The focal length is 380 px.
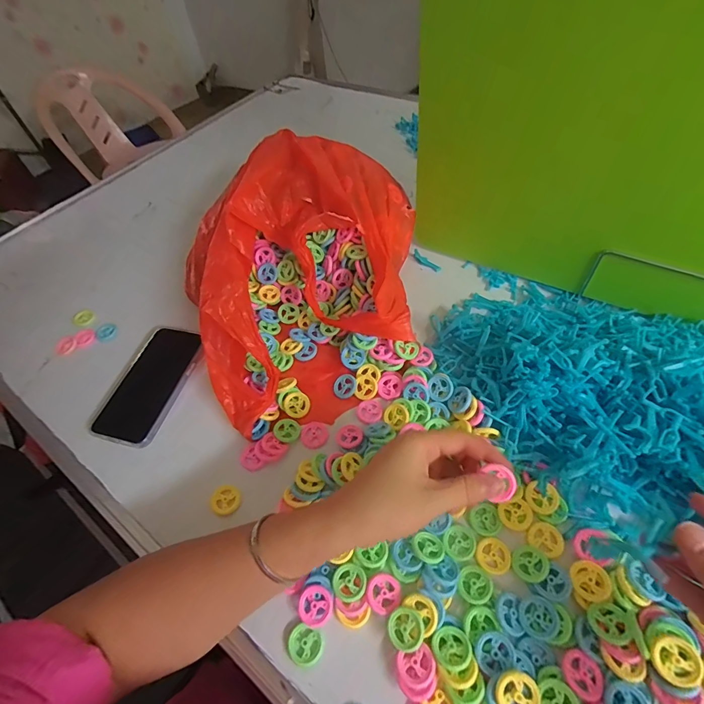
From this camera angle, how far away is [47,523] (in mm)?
1022

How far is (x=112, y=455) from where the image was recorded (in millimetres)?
438

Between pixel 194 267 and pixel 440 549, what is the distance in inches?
18.33

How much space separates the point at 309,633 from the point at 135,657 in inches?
5.08

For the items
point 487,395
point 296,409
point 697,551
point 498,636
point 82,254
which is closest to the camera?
point 697,551

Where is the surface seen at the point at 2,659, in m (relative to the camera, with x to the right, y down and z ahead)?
(-0.219, 0.193, 0.237)

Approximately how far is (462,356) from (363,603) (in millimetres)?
271

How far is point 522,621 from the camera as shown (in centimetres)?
30.5

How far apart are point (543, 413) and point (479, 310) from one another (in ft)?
0.560

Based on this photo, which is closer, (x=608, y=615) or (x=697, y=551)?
(x=697, y=551)

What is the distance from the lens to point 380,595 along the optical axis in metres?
0.320

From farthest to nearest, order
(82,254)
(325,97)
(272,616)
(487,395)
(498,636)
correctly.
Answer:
(325,97)
(82,254)
(487,395)
(272,616)
(498,636)

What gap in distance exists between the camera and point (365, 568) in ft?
1.110

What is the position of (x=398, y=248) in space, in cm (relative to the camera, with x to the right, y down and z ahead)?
(6.4, -14.4, 52.3)

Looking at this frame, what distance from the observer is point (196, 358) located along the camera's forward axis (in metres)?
0.489

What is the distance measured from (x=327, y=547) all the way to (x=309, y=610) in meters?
0.091

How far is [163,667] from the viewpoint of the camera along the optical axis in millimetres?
284

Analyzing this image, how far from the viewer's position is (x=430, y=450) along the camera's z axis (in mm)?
291

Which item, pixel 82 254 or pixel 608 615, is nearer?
pixel 608 615

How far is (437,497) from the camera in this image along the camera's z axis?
0.882 feet

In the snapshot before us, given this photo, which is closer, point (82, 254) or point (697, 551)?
point (697, 551)

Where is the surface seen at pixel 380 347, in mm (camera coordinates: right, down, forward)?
(35, -5, 453)

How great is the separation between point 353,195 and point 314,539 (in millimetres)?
418
